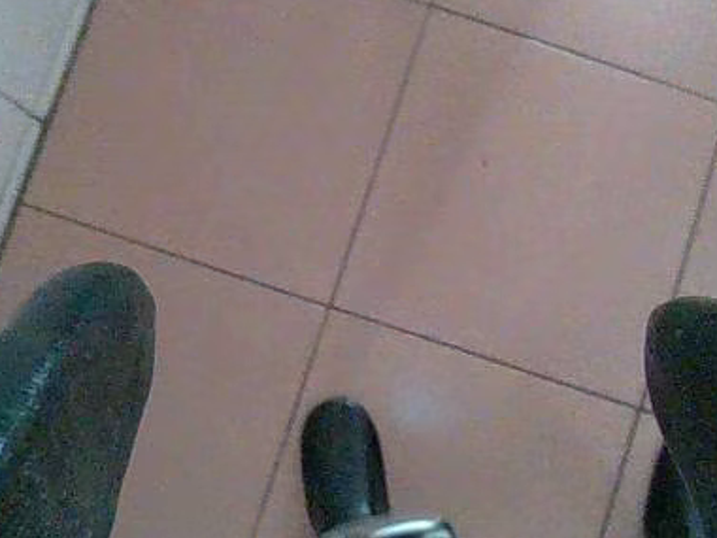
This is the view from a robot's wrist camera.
In camera coordinates, point (591, 189) has a depth of 688 millimeters.
The depth of point (589, 255) is 683 millimeters.
The distance between the lens and point (695, 478) is 91 millimeters.
Point (342, 176) and point (589, 255) are 230 millimeters apart.
The distance of point (591, 189) from point (695, 478) is about 627 millimeters.
